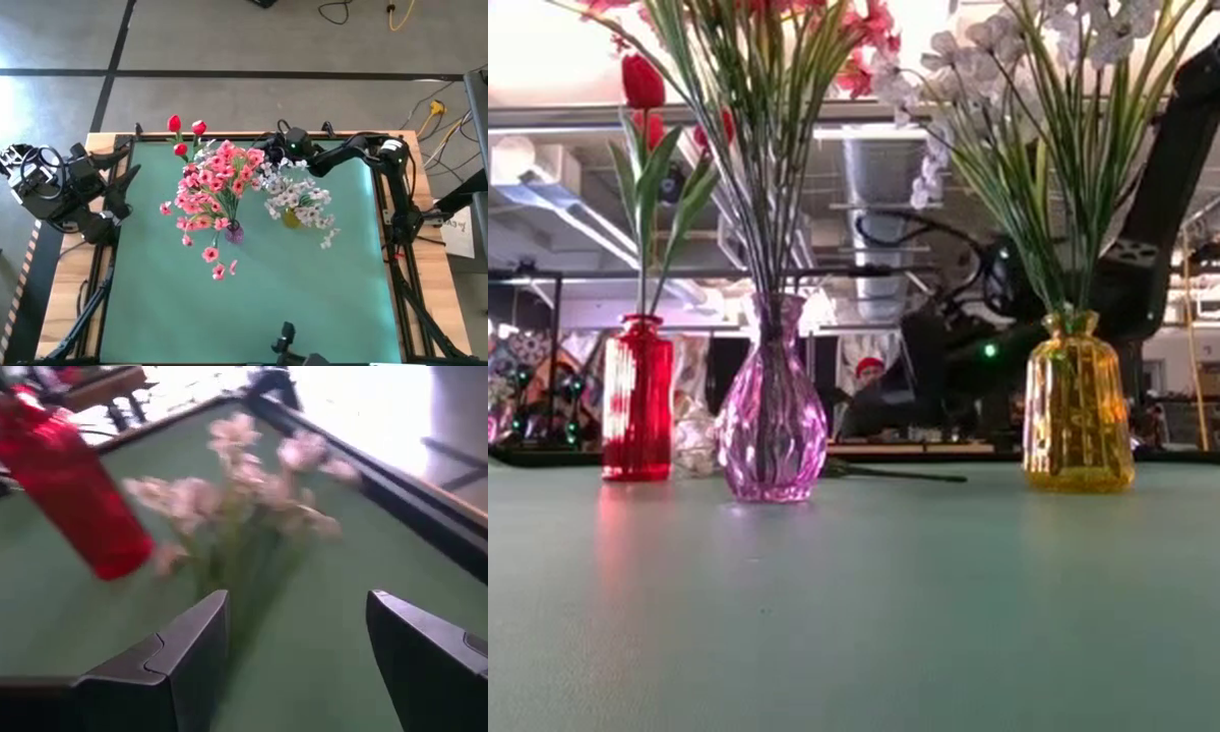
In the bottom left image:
**Question:** Is the breadth of the red vase at pixel (x=75, y=480) smaller than 4.8in? Answer in JSON.
**Answer:** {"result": true}

**Question:** From where this photo was taken, how far away is the red vase at pixel (x=75, y=480) (inches)? Round it. Answer in JSON.
**Answer:** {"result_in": 8}

